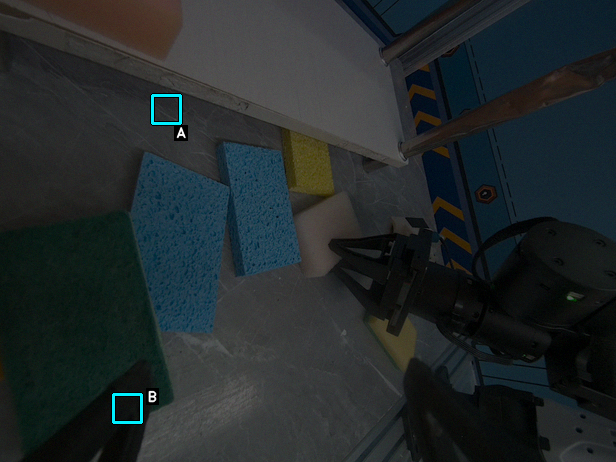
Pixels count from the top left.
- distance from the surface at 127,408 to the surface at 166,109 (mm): 218
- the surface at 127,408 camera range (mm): 74
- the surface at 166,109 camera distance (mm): 214
